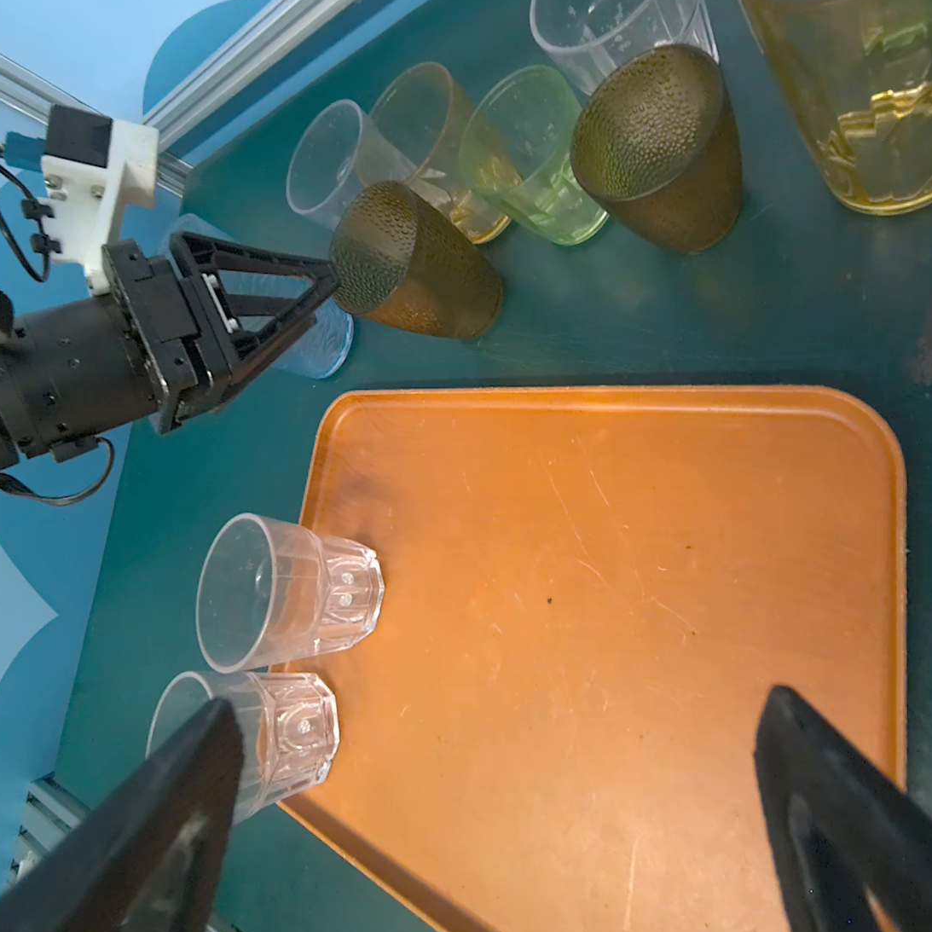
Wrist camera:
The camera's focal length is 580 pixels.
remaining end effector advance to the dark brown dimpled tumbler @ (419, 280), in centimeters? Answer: 25.1 cm.
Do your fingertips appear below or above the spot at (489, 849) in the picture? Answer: In the picture, the fingertips are above the spot at (489, 849).
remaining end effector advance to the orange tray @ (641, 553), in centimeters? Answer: 16.3 cm.
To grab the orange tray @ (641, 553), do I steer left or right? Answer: Looks like right.
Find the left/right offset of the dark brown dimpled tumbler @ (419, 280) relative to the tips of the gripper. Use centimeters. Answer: Around 3.1 cm to the left.
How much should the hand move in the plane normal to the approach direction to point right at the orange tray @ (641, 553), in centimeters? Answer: The gripper should go 8.3 cm to the right and 10.9 cm down.
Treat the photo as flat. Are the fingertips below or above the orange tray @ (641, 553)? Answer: The fingertips appear below the orange tray @ (641, 553) in the photo.
